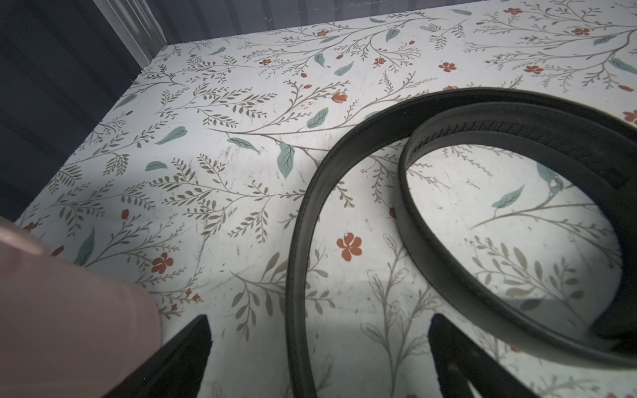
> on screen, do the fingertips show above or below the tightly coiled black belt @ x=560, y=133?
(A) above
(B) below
B
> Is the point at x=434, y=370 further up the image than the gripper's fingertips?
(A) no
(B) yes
A
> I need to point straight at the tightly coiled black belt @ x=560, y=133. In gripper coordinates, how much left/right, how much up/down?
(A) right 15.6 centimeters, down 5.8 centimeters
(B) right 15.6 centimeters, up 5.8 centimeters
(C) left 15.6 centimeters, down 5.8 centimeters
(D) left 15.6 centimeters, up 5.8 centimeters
B
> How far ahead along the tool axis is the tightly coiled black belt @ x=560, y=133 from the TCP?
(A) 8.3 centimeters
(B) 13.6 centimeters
A
